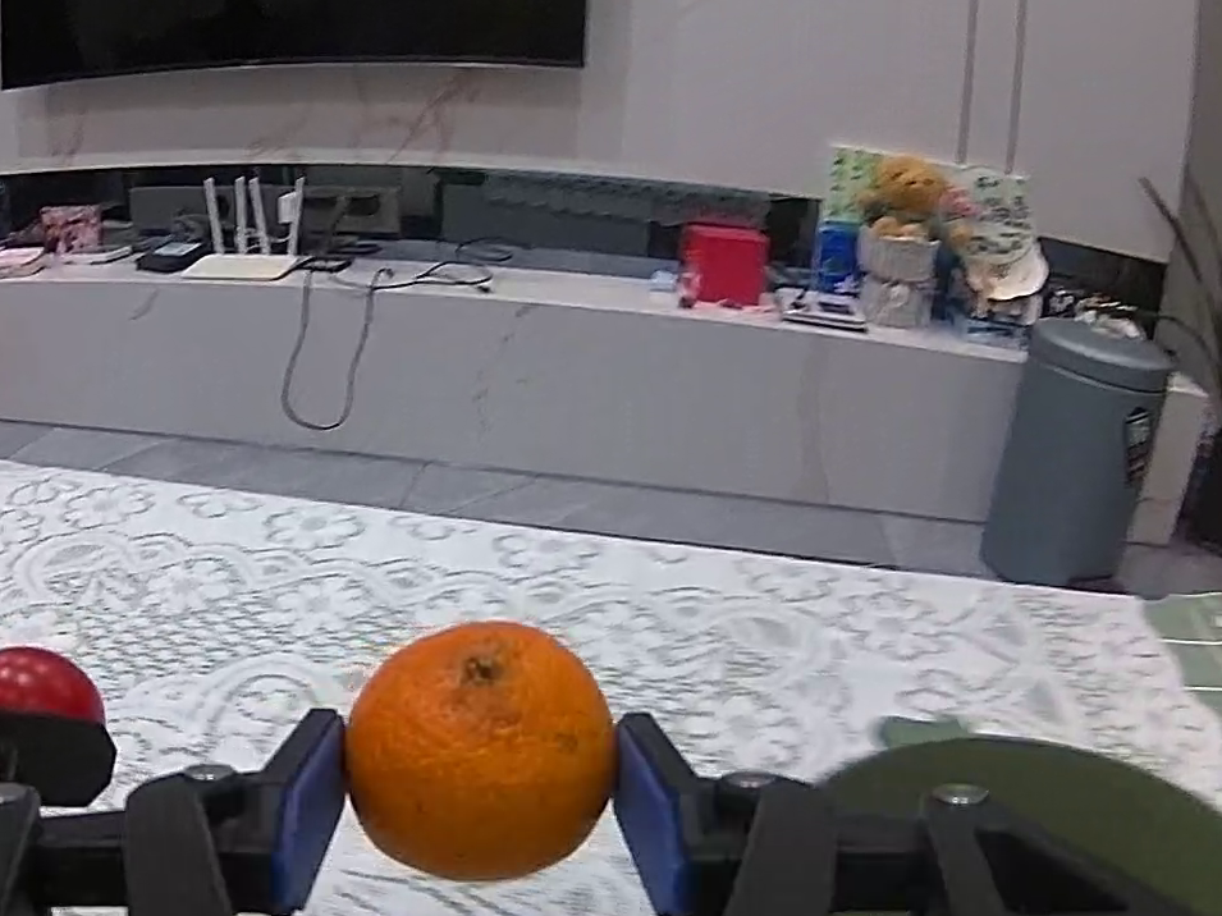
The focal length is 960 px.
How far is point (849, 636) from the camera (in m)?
0.471
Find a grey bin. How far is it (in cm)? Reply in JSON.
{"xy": [1089, 398], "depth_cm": 119.2}
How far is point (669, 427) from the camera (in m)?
1.587
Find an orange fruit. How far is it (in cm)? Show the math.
Position in the image: (479, 738)
Endpoints: (466, 625), (492, 879)
Apparent size = √((492 − 466)² + (879 − 625)²) = 255 px
Physical size ≈ 3.5 cm
Depth = focal length × physical size ÷ apparent size = 960 × 3.5 ÷ 255 = 13.2 cm
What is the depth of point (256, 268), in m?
1.698
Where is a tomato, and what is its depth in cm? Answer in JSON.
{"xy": [31, 681], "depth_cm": 18.0}
